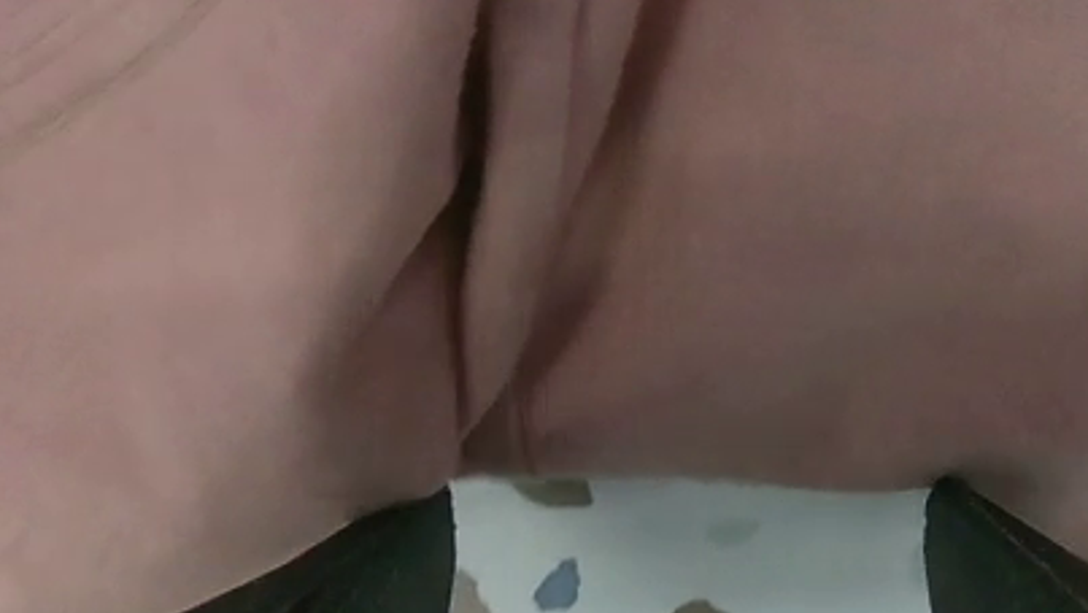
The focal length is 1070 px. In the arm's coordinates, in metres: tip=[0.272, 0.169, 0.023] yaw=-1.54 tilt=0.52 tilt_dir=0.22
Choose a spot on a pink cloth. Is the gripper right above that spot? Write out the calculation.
Pink cloth: pixel (994, 101)
Spot straight below the gripper: (692, 491)
Error right in the picture: about 0.037 m
Error up in the picture: about 0.057 m
Picture right, in the arm's axes = (cos(yaw), sin(yaw)) = (cos(-1.54), sin(-1.54)) = (0.031, -1.000)
Picture up, in the arm's axes = (-sin(yaw), cos(yaw)) = (1.000, 0.031)
Move = error right * picture right + error up * picture up = 0.037 * (0.031, -1.000) + 0.057 * (1.000, 0.031) = (0.058, -0.035) m
New position = tip + move = (0.272, 0.169) + (0.058, -0.035) = (0.330, 0.134) m
Distance to move = sqrt(0.058^2 + (-0.035)^2) = 0.068 m
Lined up (within 0.02 m)? 0.068 >= 0.02, so no
